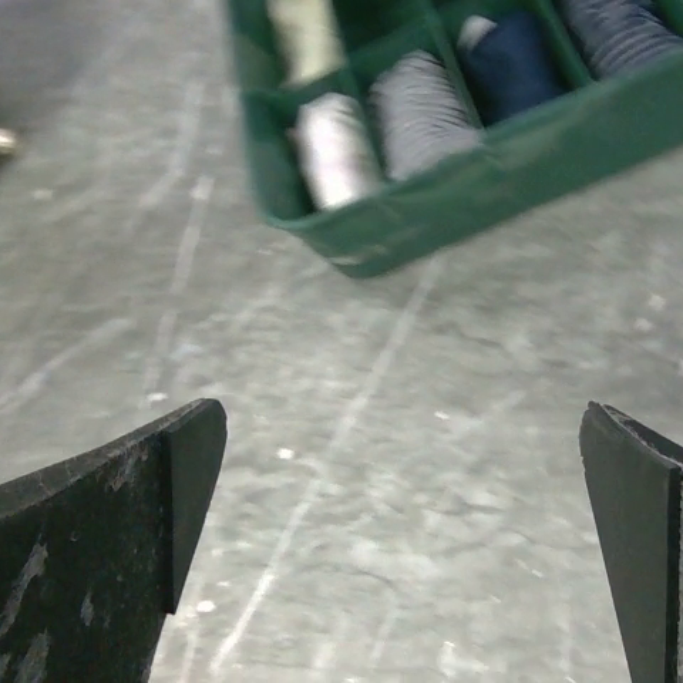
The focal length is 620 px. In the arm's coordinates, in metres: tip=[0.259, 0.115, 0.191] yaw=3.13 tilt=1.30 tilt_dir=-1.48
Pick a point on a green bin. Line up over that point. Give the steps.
Green bin: at (622, 120)
Spot straight below the gripper: (544, 514)
Error right in the image ≈ 0.064 m
Error up in the image ≈ 0.177 m
Image right, in the arm's axes = (cos(yaw), sin(yaw)) = (cos(3.13), sin(3.13)) = (-1.000, 0.012)
Image up, in the arm's axes = (-sin(yaw), cos(yaw)) = (-0.012, -1.000)
Move = error right × image right + error up × image up = 0.064 × (-1.000, 0.012) + 0.177 × (-0.012, -1.000) = (-0.066, -0.176) m
New position = tip + move = (0.259, 0.115) + (-0.066, -0.176) = (0.193, -0.061) m
Length of the move = √((-0.066)² + (-0.176)²) = 0.188 m
Lined up before the move (within 0.02 m)? 0.188 ≥ 0.02, so no
